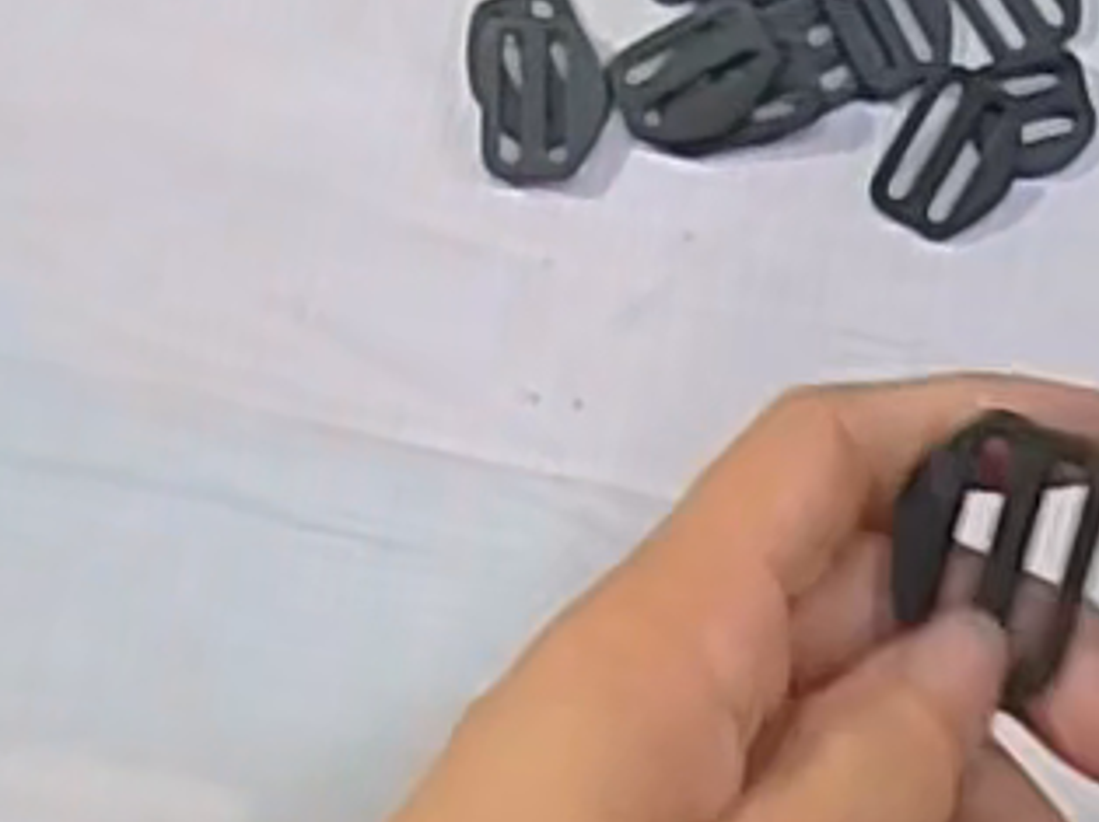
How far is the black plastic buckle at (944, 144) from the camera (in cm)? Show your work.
Edges: (984, 71), (900, 226)
Real span ≈ 3.4 cm
Apparent span = √((984 - 900)² + (226 - 71)²) = 176 px
Focal length ≈ 2140 px
Depth = focal length × real span / apparent span = 2140 × 3.4 / 176 = 41.3 cm
